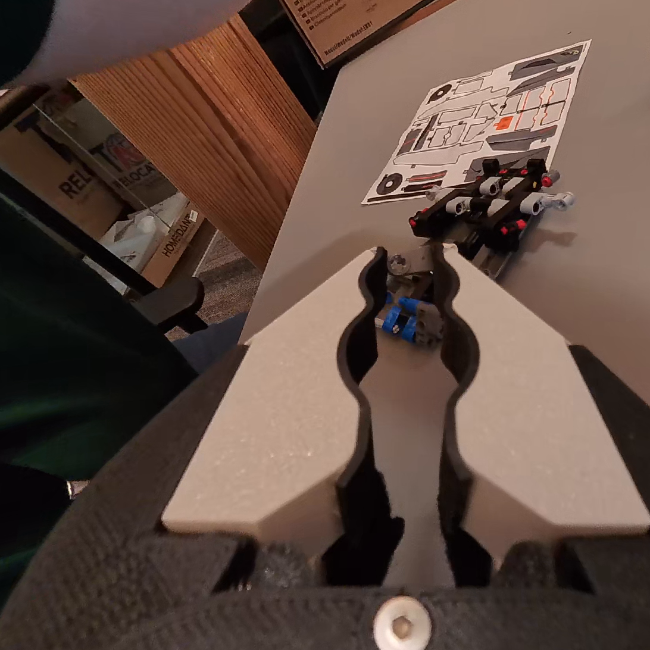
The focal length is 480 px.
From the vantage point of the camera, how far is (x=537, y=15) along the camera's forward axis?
0.397m

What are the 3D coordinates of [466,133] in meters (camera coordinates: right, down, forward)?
(0.114, -0.151, 0.349)

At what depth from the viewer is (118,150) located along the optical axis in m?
2.920

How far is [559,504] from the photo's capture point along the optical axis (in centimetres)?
6.2

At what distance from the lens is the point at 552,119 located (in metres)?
0.296

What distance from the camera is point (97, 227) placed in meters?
3.033

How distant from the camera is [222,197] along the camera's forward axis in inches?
29.77

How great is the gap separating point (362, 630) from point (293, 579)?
0.011m

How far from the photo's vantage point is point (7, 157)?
107.42 inches

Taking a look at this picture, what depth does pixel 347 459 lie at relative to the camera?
0.240 ft

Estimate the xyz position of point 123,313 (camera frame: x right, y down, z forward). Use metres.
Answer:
(-0.128, -0.011, 0.355)

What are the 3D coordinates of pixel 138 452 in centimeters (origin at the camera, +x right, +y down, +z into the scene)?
(-2.6, 1.8, 8.0)

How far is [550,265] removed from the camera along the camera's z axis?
227mm
